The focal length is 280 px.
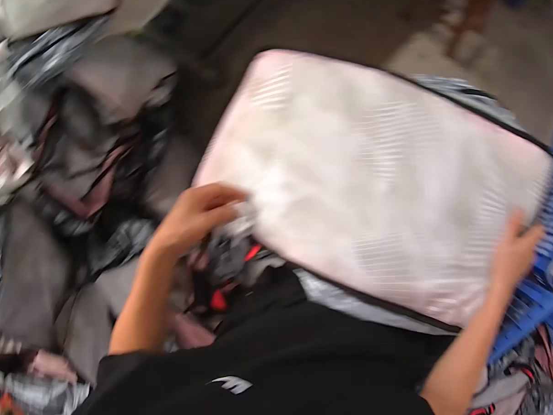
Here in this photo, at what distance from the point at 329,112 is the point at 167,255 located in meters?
0.32

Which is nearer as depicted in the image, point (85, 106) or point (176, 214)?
point (176, 214)

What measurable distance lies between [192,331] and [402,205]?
33.88 inches

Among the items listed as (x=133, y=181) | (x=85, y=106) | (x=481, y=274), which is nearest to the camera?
(x=481, y=274)

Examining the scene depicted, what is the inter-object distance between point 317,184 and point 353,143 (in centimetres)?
8.0

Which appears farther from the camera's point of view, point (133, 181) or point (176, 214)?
point (133, 181)

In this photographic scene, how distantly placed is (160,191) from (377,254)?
2.532 ft

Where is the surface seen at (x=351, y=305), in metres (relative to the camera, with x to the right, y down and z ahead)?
(0.111, 0.149, 0.393)

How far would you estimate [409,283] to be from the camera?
0.38 meters

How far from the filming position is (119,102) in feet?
2.02

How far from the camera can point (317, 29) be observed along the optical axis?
100.7cm

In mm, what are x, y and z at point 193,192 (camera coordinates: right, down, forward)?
(-126, -21, 410)

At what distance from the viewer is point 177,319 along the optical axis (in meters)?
0.95

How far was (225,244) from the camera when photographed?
42.15 inches

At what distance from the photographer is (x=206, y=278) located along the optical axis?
1051 mm

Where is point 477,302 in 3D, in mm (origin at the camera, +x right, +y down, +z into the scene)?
(331, 167, 362)

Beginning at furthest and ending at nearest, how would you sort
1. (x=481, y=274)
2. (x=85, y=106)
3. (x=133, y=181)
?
(x=133, y=181), (x=85, y=106), (x=481, y=274)

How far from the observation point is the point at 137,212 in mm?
855

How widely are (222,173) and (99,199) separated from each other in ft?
1.79

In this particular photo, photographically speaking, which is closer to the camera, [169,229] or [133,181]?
[169,229]

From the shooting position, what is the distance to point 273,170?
426 millimetres

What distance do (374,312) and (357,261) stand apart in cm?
9.1

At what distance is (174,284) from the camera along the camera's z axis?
99.3 centimetres
